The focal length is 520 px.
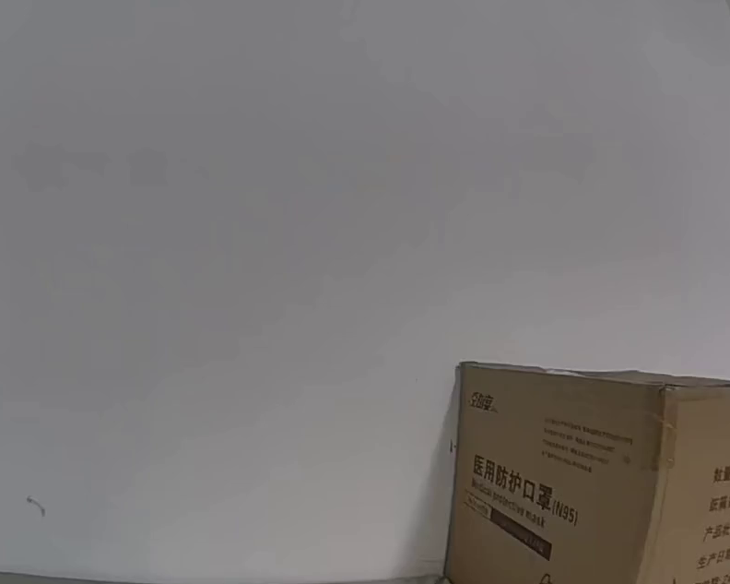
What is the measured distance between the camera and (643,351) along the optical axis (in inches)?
52.17

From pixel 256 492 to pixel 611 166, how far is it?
1220 mm

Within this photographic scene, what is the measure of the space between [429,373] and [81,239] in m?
0.795

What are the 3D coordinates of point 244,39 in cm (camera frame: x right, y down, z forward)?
(-24.4, -58.5, 110.1)

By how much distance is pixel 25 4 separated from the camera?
0.967 metres

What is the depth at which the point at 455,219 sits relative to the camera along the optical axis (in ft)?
3.914

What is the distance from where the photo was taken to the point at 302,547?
1.026 metres

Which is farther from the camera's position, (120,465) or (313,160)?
(313,160)

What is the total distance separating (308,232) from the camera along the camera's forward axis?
1.096 metres

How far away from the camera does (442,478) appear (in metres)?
1.134

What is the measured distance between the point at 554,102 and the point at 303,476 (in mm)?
1116

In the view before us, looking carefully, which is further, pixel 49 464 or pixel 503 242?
pixel 503 242

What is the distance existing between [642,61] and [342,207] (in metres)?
1.110

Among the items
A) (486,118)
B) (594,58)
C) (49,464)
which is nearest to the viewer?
(49,464)

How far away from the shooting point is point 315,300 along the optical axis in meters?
1.088

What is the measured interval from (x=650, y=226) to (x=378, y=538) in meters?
1.097

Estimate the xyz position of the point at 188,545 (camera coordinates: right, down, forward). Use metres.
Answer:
(-0.354, 0.529, 0.956)

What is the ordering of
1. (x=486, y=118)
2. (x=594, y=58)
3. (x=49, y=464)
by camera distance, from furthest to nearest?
(x=594, y=58) > (x=486, y=118) > (x=49, y=464)

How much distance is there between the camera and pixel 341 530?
1055 millimetres

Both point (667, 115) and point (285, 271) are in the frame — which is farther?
point (667, 115)

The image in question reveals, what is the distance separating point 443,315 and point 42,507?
3.177 feet

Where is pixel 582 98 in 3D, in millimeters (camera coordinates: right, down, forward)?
(608, -531, 1331)

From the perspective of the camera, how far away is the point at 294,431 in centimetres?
104.9
